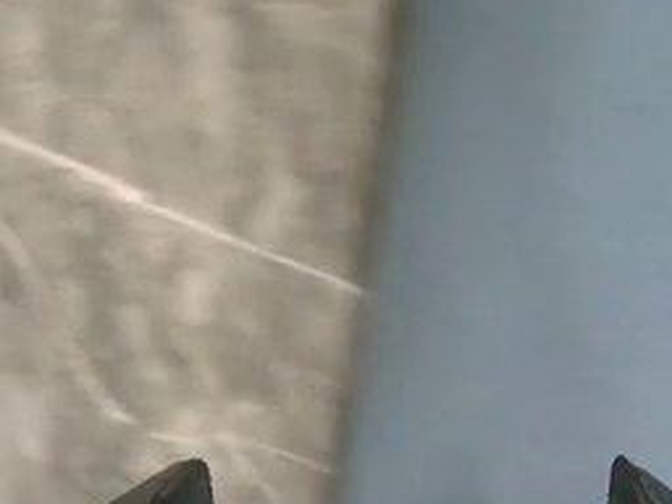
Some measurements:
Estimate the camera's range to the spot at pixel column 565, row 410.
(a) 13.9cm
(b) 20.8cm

b

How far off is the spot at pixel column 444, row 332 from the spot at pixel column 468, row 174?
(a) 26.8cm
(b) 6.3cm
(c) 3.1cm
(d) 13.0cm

c

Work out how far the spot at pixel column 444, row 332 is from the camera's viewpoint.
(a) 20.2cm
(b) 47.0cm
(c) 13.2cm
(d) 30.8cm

a

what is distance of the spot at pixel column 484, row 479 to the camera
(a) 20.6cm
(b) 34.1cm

a

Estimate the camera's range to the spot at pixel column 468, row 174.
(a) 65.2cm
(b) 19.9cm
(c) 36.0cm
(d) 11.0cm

b

